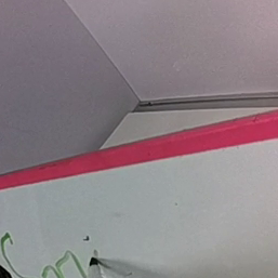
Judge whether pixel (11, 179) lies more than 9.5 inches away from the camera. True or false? False.
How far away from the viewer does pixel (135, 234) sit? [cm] 12.3 centimeters.
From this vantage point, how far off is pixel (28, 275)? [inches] 6.9 inches.
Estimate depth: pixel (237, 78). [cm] 62.5 centimeters.
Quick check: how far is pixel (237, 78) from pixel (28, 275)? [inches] 21.0 inches.
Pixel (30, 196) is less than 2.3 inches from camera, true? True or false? False.
